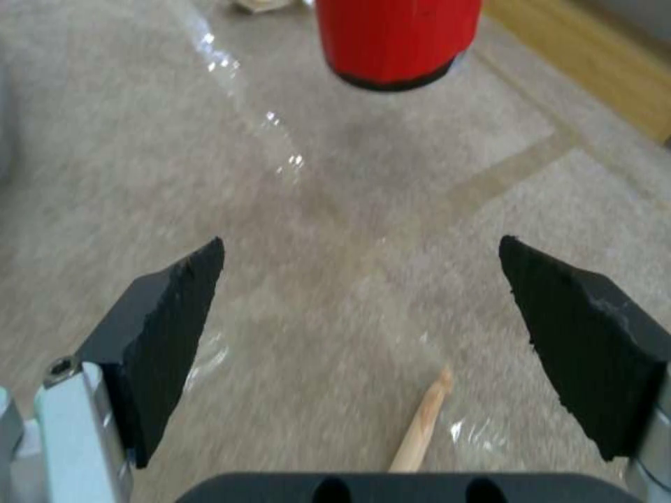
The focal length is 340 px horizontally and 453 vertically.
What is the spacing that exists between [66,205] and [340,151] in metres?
0.270

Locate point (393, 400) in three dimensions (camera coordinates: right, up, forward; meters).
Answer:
(0.043, -0.084, 0.257)

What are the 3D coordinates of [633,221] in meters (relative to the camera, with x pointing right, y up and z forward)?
(0.427, 0.034, 0.488)

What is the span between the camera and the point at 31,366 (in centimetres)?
21.3

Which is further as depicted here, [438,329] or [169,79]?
[169,79]

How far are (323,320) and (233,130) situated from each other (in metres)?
0.210

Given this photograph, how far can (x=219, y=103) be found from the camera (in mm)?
409

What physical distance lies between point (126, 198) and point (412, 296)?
10.46 inches

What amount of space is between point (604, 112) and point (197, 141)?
793 mm

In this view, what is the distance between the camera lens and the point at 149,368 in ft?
0.262

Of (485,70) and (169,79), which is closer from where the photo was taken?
(169,79)

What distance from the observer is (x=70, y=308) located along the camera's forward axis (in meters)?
0.237

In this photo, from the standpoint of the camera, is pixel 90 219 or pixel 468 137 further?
pixel 468 137

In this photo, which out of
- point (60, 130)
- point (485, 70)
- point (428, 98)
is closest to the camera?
point (60, 130)

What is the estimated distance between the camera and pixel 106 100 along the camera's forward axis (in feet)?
1.188

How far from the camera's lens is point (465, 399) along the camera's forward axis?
270 mm

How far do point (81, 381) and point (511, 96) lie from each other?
0.716 m

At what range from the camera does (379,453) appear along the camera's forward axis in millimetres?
234

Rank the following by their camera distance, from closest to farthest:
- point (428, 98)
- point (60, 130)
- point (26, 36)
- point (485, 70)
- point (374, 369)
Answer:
1. point (374, 369)
2. point (60, 130)
3. point (26, 36)
4. point (428, 98)
5. point (485, 70)

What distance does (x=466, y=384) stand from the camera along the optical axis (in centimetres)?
27.9

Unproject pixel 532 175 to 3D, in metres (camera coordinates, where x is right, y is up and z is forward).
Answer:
(0.282, 0.083, 0.490)

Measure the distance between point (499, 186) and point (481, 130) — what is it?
0.107 m

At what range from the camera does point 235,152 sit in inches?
14.42
